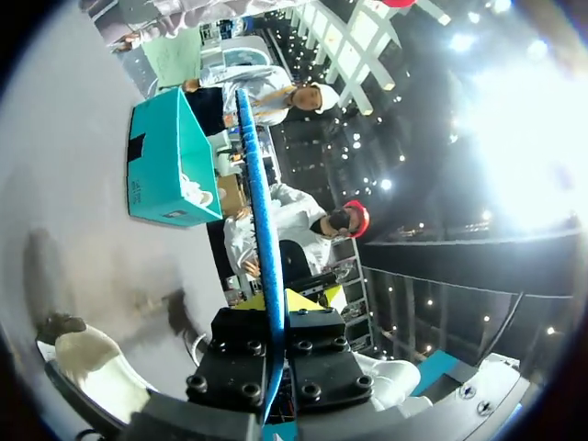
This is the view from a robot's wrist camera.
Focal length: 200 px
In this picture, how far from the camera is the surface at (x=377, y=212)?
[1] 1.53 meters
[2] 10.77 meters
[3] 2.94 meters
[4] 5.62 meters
4
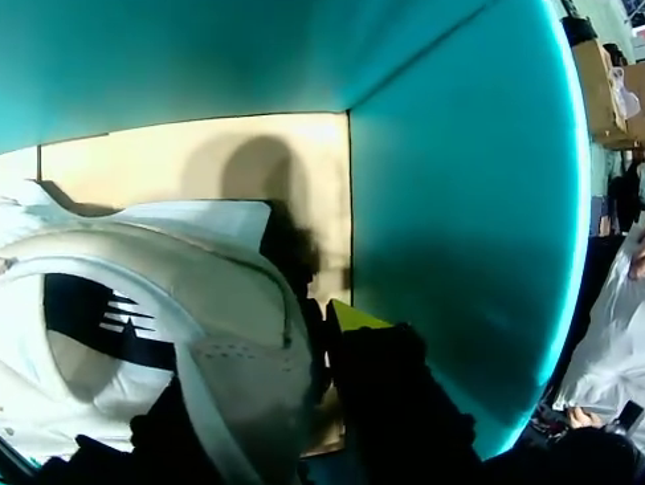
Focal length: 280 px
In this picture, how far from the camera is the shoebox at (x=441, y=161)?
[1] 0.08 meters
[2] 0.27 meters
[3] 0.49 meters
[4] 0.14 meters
1
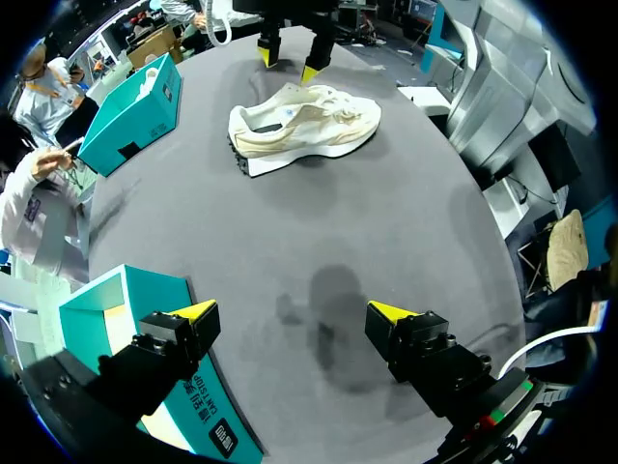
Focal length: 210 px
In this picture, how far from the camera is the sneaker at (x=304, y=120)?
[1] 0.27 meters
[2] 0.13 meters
1
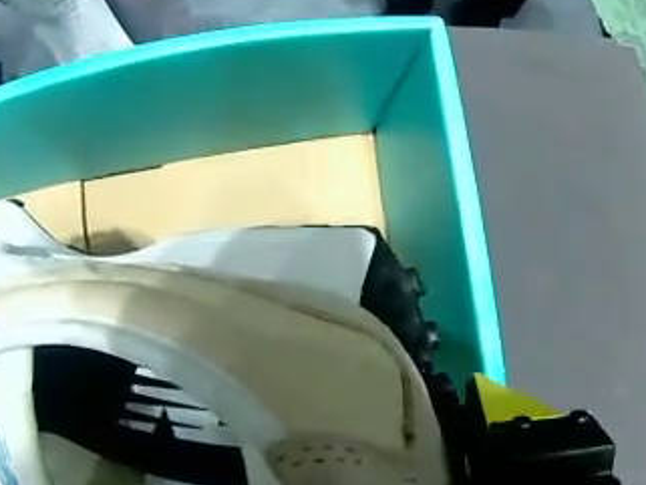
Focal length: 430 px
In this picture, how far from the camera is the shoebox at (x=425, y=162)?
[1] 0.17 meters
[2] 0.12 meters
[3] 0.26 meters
1
